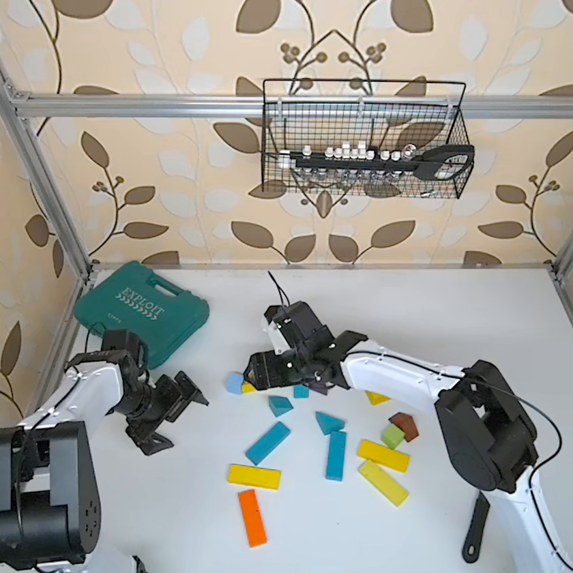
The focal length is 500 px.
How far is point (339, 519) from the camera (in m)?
0.847
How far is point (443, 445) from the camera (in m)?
0.589
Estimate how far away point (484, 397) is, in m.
0.612
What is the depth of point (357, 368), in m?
0.694
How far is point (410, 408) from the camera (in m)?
0.649
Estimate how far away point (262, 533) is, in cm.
83.7
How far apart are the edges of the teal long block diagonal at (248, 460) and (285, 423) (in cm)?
9.6
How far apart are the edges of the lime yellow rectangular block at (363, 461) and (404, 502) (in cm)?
9.6
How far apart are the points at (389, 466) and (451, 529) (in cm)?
14.1
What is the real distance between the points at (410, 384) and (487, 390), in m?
0.089
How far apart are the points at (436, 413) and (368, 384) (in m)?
0.134
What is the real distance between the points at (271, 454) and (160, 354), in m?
0.312
